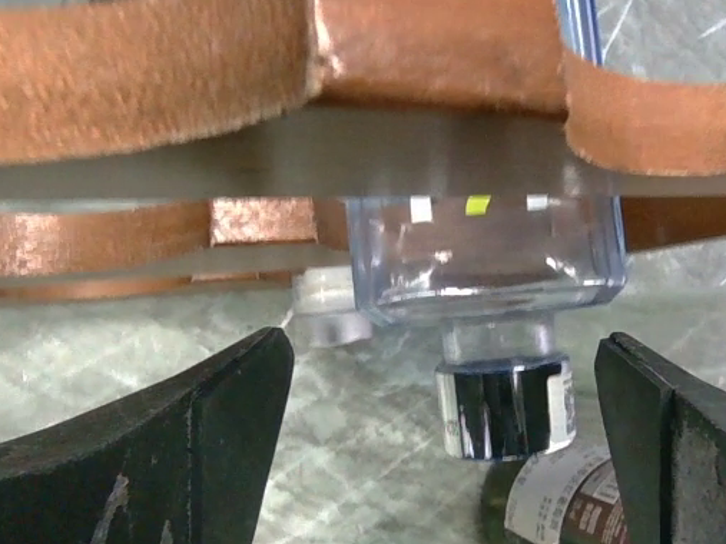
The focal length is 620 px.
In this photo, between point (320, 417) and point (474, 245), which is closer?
point (474, 245)

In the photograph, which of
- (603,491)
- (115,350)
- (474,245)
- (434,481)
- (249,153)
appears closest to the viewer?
(249,153)

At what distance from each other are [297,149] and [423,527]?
29.8 cm

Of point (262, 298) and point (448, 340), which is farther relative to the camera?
point (262, 298)

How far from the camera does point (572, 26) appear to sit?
0.423 feet

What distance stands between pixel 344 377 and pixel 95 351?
11.0cm

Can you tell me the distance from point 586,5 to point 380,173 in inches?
3.40

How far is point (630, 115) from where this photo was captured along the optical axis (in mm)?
81

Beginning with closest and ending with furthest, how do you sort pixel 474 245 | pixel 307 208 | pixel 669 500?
pixel 669 500 → pixel 474 245 → pixel 307 208

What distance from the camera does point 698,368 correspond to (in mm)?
233

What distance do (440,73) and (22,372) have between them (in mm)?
274

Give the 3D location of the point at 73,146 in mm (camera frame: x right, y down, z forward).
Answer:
(-26, -12, 62)

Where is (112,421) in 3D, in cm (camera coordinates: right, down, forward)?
(-3.6, 2.2, 9.7)

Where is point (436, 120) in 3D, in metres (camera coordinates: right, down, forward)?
(0.007, -0.014, 0.058)

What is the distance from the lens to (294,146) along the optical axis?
0.063m

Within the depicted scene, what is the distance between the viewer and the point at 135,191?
7.4cm

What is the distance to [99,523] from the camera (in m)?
0.080

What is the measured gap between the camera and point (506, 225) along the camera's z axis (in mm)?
129

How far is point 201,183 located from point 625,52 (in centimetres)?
39.6

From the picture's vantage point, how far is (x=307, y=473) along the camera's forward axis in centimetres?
30.8

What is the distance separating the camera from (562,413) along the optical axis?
143mm

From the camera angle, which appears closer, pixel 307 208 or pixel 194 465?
pixel 194 465

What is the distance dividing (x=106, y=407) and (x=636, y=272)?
0.348 metres
